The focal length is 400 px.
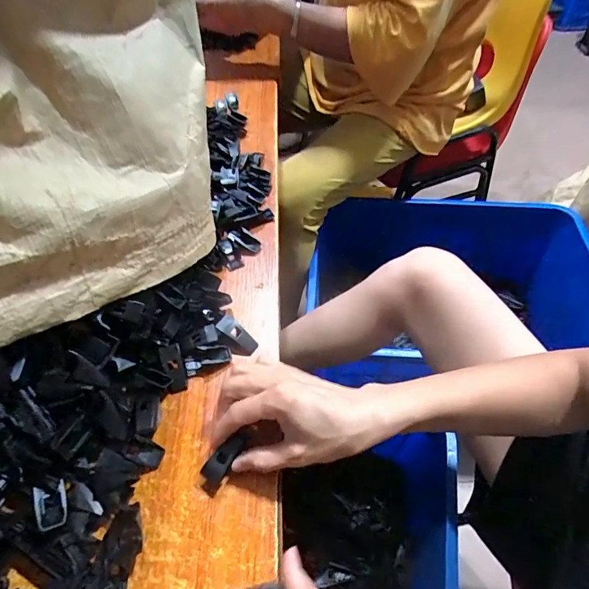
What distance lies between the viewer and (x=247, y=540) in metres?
0.286

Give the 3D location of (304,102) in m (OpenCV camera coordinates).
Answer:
(0.024, -0.450, 0.939)

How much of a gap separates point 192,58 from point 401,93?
0.516 meters

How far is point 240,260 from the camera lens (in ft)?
1.454

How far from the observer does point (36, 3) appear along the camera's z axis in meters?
0.272

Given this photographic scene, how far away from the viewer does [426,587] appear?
0.650 m

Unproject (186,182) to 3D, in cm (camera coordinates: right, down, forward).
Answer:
(-9.4, -9.8, 35.1)

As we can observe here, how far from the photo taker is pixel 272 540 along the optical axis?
11.22 inches

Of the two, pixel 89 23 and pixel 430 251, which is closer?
pixel 89 23

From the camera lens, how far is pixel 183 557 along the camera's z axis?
0.924 ft

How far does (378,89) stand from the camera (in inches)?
28.91

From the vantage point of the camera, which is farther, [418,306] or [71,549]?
[418,306]

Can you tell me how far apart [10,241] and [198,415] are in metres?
0.190

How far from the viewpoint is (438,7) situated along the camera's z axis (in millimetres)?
588

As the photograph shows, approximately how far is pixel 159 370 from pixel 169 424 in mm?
47

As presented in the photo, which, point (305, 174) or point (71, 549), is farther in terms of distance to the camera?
point (305, 174)

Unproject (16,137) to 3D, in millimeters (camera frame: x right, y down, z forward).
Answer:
(-194, -110, 281)

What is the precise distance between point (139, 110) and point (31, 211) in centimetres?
11.5

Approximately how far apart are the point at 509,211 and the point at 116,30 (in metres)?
0.870

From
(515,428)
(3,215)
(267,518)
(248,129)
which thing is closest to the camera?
(3,215)

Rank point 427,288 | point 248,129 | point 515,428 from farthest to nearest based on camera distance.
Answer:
point 248,129, point 427,288, point 515,428

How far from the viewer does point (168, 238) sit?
35.1 cm

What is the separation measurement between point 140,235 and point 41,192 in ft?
0.242
